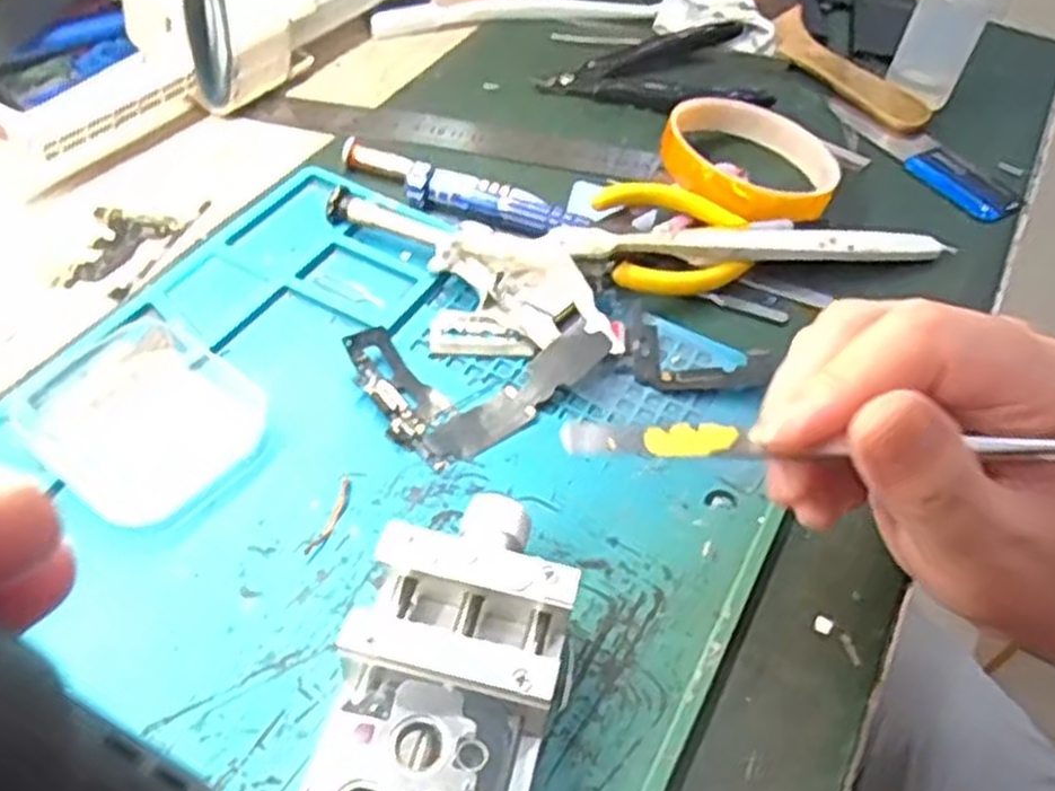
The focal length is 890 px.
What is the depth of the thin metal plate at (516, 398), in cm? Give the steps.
Edges: (431, 462), (603, 336)
Actual span ≈ 7.7 cm
Span in the image = √((603 - 431)² + (462 - 336)²) = 213 px
Distance = focal length × actual span / span in the image = 890 × 7.7 / 213 = 32.2 cm
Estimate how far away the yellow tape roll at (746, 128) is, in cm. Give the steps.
Edges: (668, 116), (829, 203)
Actual span ≈ 8.6 cm
Span in the image = √((829 - 668)² + (203 - 116)²) = 183 px
Distance = focal length × actual span / span in the image = 890 × 8.6 / 183 = 41.8 cm
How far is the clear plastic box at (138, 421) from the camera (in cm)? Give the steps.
Edges: (67, 487), (217, 354)
Actual span ≈ 6.8 cm
Span in the image = √((217 - 67)² + (487 - 354)²) = 200 px
Distance = focal length × actual span / span in the image = 890 × 6.8 / 200 = 30.3 cm
